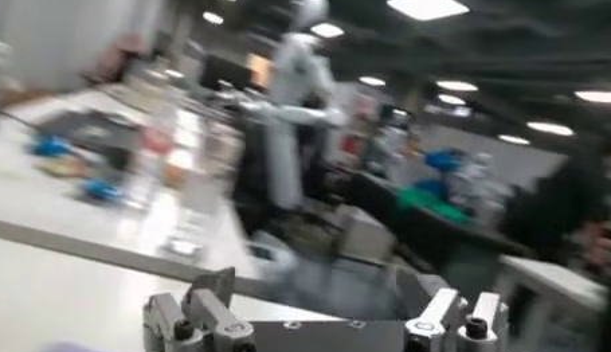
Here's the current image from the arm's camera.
Prompt: Between the spot at <67, 298> and the spot at <308, 90>, which is at greater depth? Reply in plain English.
Response: In this photo, of the spot at <67, 298> and the spot at <308, 90>, the more distant one is the spot at <308, 90>.

Prompt: What's the distance between the spot at <81, 77> and the spot at <373, 270>? Reply in plain English.
Response: The estimated distance from the spot at <373, 270> to the spot at <81, 77> is 359 centimetres.

Prompt: Estimate depth: the spot at <373, 270>. Reply in plain English.
Response: The spot at <373, 270> sits 376 centimetres from the camera.

Prompt: Kindly provide the distance between the spot at <116, 130> and the spot at <67, 298>. Reply in plain English.
Response: Going straight from the spot at <116, 130> to the spot at <67, 298> covers 100 centimetres.

